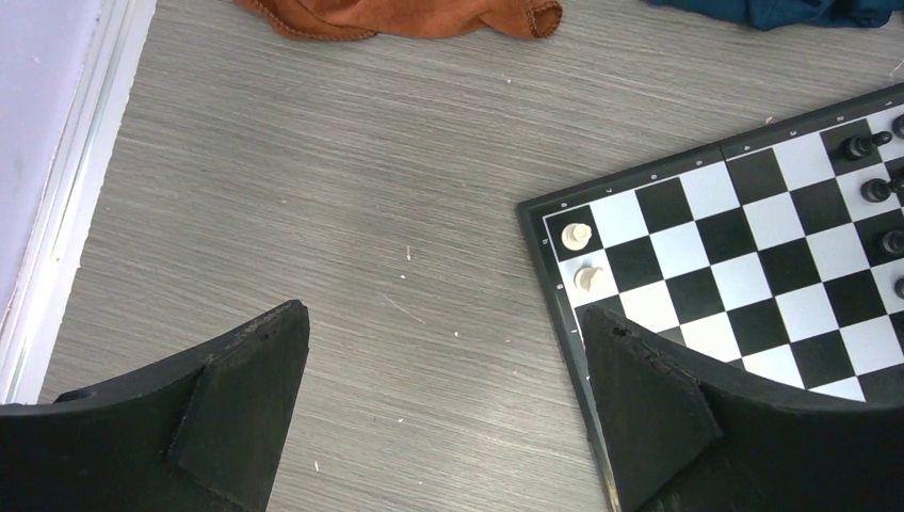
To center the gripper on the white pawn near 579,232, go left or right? right
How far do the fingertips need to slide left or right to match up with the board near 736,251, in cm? right by 19.1
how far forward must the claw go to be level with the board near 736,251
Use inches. 4.6
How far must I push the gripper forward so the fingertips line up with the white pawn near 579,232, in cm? 11.5
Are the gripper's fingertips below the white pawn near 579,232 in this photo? yes
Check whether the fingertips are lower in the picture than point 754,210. yes
